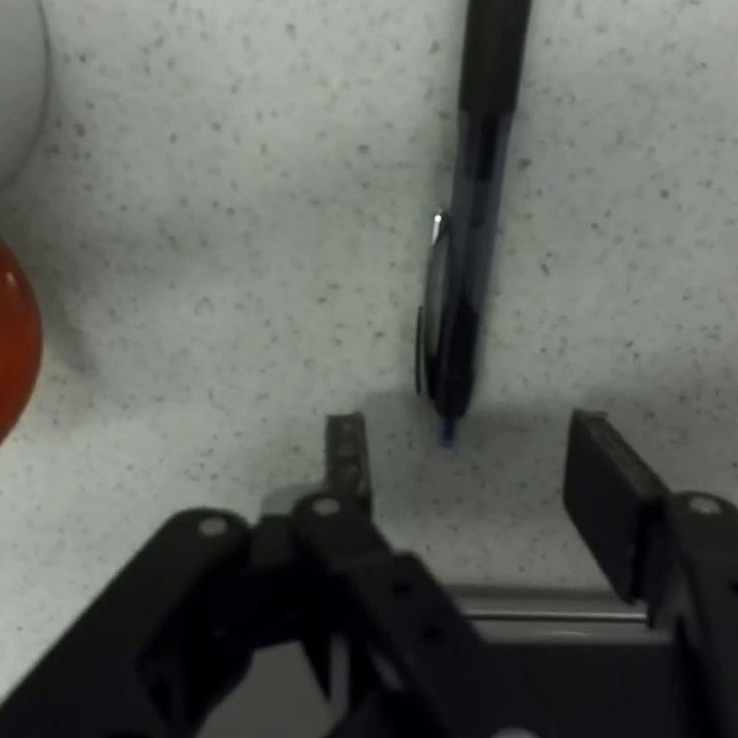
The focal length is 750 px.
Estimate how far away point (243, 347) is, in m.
0.18
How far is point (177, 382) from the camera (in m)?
0.19
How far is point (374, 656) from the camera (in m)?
0.09
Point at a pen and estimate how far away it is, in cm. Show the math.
Pixel: (476, 209)
Edges: (438, 212), (497, 221)
Span in pixels = sqrt((497 - 438)**2 + (221 - 212)**2) = 60 px
Physical span ~ 1.3 cm
Distance = focal length * physical span / span in pixels = 750 * 1.3 / 60 = 16.2 cm
